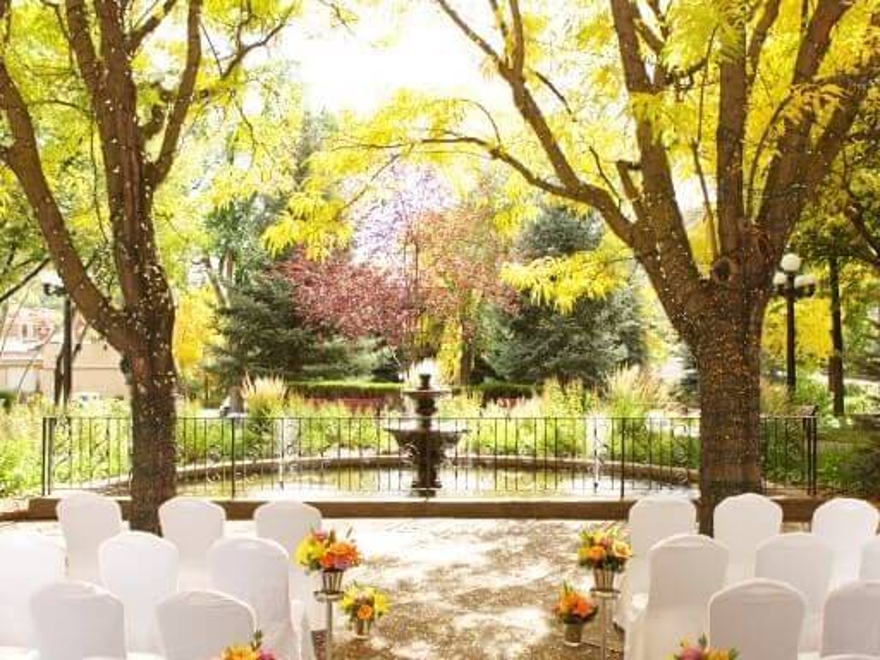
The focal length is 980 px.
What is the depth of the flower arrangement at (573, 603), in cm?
666.4
